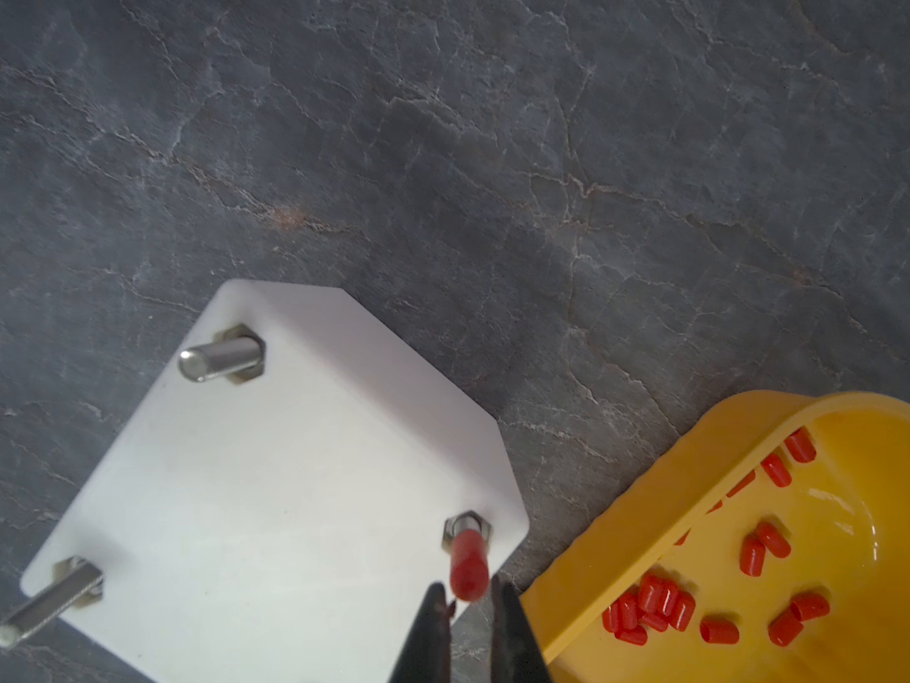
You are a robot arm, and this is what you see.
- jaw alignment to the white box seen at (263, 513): 58 mm left; 0 mm up.
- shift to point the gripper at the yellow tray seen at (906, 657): 228 mm right; 137 mm down.
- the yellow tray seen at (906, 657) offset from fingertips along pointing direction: 75 mm.
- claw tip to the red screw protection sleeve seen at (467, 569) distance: 8 mm.
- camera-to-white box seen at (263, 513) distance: 120 mm.
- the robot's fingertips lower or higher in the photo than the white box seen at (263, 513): Lower.
